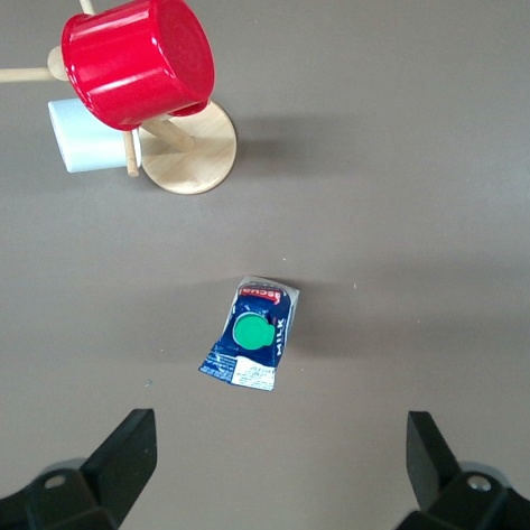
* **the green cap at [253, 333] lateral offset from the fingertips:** Left by 0.04 m.
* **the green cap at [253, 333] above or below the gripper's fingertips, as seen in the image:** Above.
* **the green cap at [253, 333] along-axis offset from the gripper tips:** 0.22 m.
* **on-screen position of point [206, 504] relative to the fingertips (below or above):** Below.
